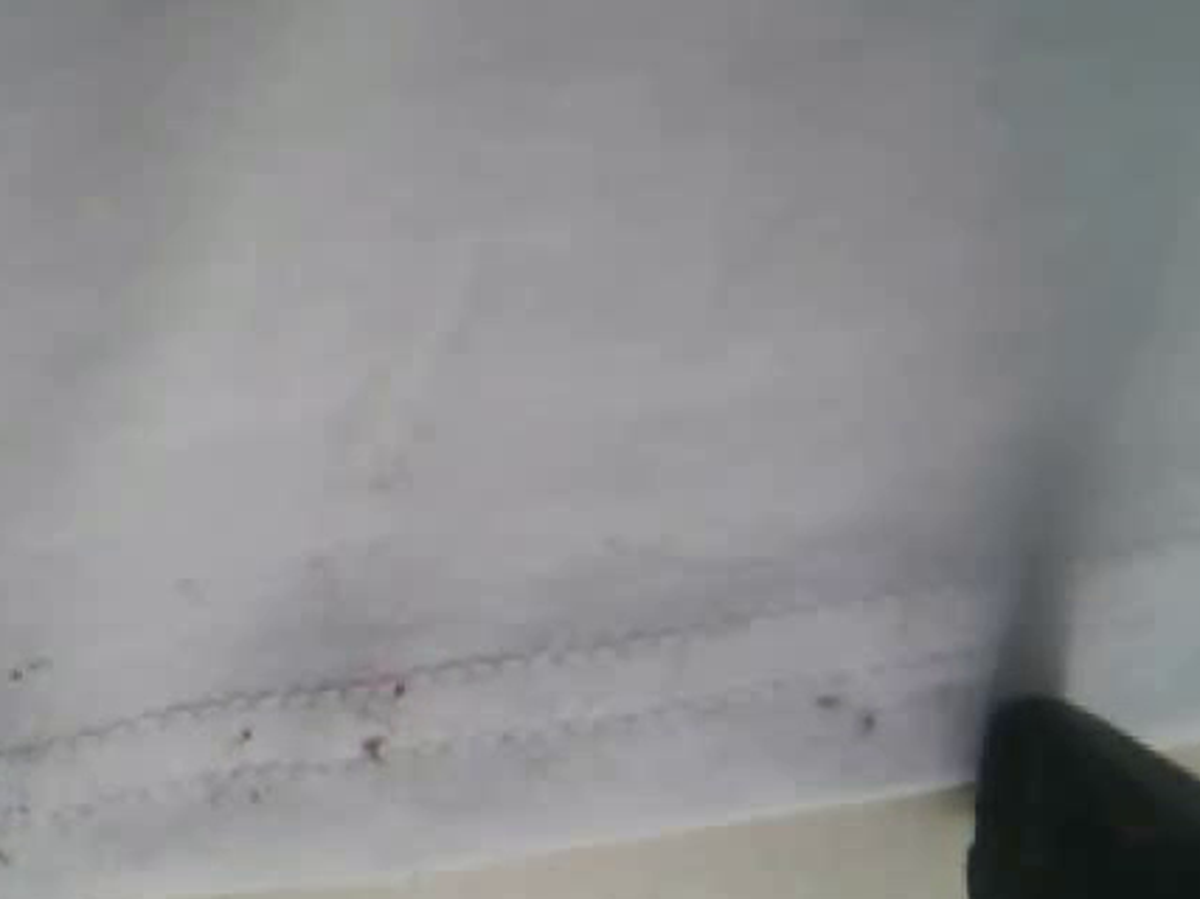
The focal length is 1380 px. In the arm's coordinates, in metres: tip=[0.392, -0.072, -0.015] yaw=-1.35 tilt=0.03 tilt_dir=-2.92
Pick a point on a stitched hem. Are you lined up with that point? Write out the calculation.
Stitched hem: at (439, 706)
Spot straight below the gripper: (426, 738)
Offset right in the image ≈ 0.001 m
Offset up in the image ≈ 0.003 m
Image right, in the arm's axes = (cos(yaw), sin(yaw)) = (cos(-1.35), sin(-1.35)) = (0.219, -0.976)
Image up, in the arm's axes = (-sin(yaw), cos(yaw)) = (0.976, 0.219)
Move = offset right · image right + offset up · image up = 0.001 · (0.219, -0.976) + 0.003 · (0.976, 0.219) = (0.003, 0.000) m
Target = tip + move = (0.392, -0.072) + (0.003, 0.000) = (0.395, -0.072) m
Length of the move = √(0.003² + 0.000²) = 0.003 m
Lined up (within 0.02 m)? 0.003 < 0.02, so yes
